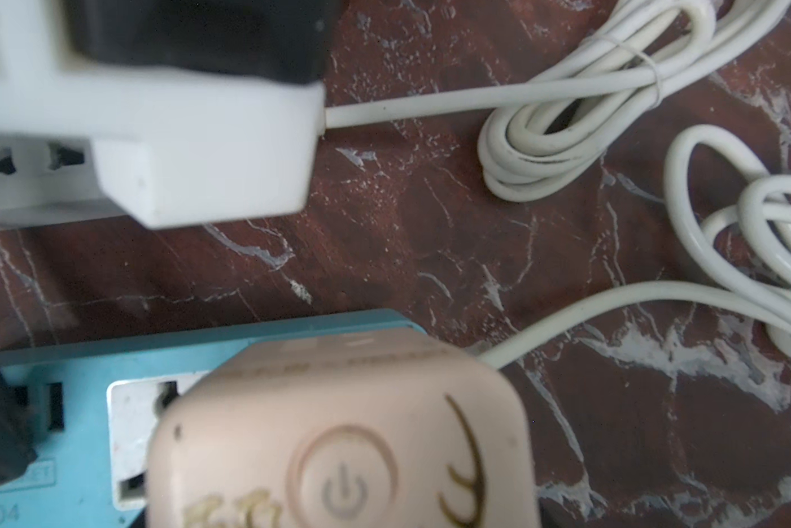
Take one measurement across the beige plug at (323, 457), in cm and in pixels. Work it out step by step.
Actual size ≈ 5.4 cm
Edge pixels: (148, 457), (531, 457)
Size in the image = 531 − 148 = 383 px
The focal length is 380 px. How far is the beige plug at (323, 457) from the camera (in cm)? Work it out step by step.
Depth = focal length × actual size ÷ size in the image = 380 × 5.4 ÷ 383 = 5.4 cm
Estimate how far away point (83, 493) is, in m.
0.109
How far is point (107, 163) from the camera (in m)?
0.052
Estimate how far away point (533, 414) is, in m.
0.163
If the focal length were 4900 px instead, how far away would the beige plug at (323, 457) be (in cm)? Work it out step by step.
Depth = focal length × actual size ÷ size in the image = 4900 × 5.4 ÷ 383 = 69.1 cm
